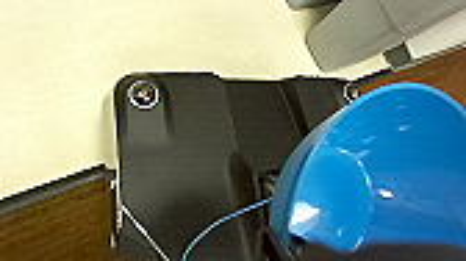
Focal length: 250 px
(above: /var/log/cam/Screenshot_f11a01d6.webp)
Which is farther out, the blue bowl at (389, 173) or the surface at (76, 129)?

The surface at (76, 129).

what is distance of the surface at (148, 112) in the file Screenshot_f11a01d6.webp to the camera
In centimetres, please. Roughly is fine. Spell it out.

Forty-eight centimetres.

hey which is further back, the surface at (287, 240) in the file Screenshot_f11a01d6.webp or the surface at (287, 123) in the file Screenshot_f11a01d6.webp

The surface at (287, 123) in the file Screenshot_f11a01d6.webp.

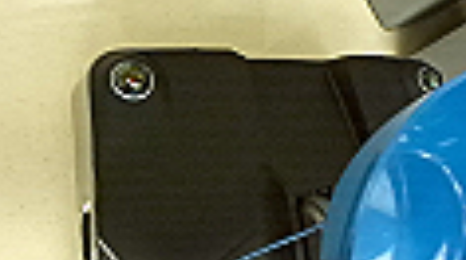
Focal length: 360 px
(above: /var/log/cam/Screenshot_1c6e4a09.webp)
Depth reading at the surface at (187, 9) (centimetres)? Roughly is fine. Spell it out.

Eighty-seven centimetres.

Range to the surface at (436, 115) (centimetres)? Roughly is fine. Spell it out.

Sixteen centimetres.

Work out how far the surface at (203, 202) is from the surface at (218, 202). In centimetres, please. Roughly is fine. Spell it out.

Two centimetres.

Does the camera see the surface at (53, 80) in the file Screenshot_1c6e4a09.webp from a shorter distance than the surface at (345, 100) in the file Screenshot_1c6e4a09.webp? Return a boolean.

False

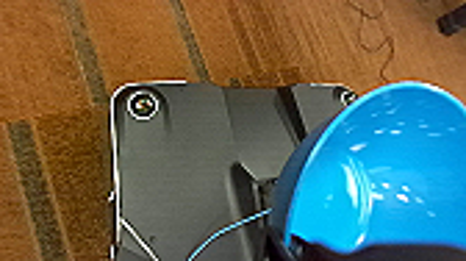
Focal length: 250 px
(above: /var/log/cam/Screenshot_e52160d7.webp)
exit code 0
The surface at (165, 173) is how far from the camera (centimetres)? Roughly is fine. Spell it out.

Forty-seven centimetres.

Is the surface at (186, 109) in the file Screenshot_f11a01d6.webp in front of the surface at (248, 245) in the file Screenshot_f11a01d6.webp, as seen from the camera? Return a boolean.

False

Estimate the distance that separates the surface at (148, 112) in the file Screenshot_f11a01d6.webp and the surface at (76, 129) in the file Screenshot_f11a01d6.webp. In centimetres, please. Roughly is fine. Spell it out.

Twenty-nine centimetres.

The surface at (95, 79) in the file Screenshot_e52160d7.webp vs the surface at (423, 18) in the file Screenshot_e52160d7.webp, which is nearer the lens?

The surface at (95, 79) in the file Screenshot_e52160d7.webp.

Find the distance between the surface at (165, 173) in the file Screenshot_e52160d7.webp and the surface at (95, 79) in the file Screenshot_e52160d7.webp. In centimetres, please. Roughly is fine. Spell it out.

Forty-three centimetres.

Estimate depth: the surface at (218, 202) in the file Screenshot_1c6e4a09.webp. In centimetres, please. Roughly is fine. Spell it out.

Forty-six centimetres.

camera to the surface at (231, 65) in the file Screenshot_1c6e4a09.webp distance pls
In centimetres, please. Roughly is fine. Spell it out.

Fifty-four centimetres.

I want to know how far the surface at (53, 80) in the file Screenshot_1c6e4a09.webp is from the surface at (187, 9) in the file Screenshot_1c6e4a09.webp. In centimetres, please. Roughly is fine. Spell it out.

Thirty-four centimetres.

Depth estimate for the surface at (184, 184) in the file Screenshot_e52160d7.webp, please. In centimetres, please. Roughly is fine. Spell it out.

Forty-seven centimetres.

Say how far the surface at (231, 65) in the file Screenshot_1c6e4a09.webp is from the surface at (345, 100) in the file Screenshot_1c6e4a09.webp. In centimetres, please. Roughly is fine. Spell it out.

Twenty-two centimetres.

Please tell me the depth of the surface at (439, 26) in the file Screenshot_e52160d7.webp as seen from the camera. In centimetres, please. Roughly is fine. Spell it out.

One hundred seventy-five centimetres.

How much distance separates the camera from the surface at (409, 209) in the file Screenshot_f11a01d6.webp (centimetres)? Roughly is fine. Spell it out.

Nineteen centimetres.

